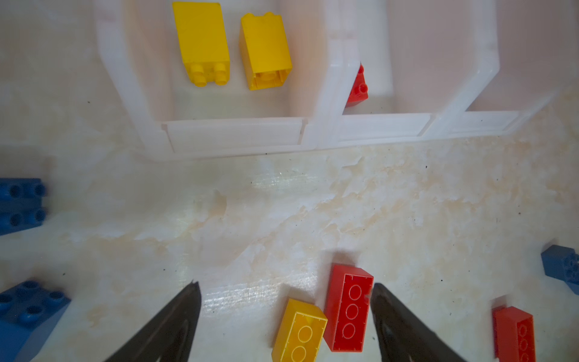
In gripper coordinates, the vertical delta from the gripper's pointing axis to the oblong yellow plastic brick at (300,333) is 101 mm down.
Aiming the tool tip at the blue brick at (45,307) without moving forward requires 154 mm left and 41 mm down.
Projected onto the approach axis, the distance from the fingertips to the blue brick at (45,307) comes to 22 mm.
The left/right gap between the gripper fingers and the oblong yellow plastic brick at (300,333) measures 14 mm right.
The remaining forward travel before the fingers are even with the oblong yellow plastic brick at (300,333) is 37 mm.
